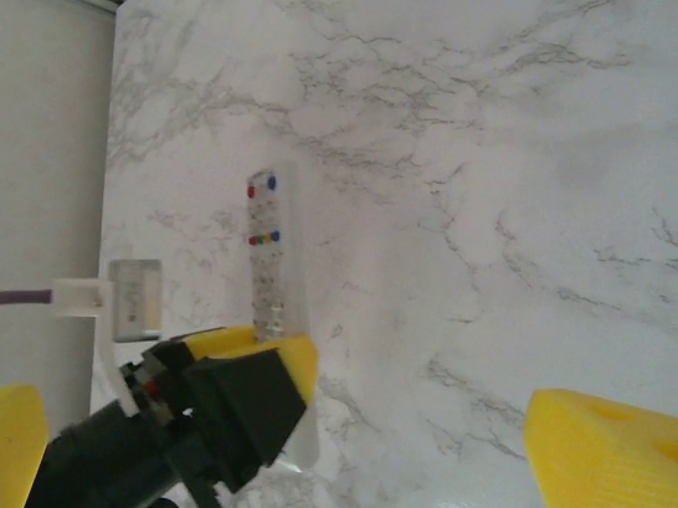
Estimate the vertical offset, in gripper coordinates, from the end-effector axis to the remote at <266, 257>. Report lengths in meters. 0.074 m down
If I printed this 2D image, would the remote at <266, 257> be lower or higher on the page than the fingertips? higher
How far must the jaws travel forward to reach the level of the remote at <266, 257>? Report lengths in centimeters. roughly 19.7 cm
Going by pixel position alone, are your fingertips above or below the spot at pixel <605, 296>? below
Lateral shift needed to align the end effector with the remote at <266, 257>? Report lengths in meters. 0.012 m left
